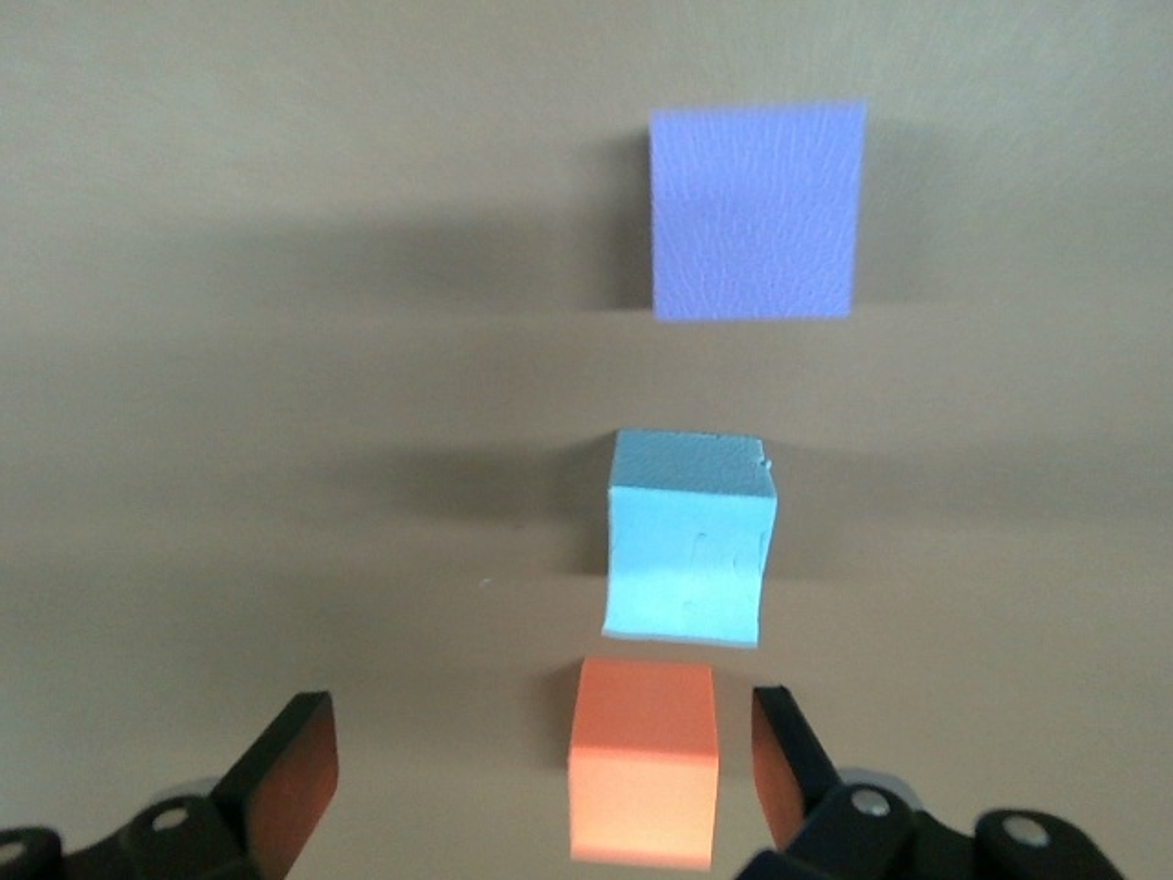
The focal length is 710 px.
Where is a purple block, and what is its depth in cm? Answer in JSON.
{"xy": [756, 209], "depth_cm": 20.9}
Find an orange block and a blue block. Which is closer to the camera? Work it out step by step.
Orange block: at (640, 761), depth ≈ 29.8 cm
Blue block: at (686, 534), depth ≈ 24.3 cm
Comparison: 24.3 < 29.8
Answer: blue block
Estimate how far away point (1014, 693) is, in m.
0.331
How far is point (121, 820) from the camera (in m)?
0.430
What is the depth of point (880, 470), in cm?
29.7
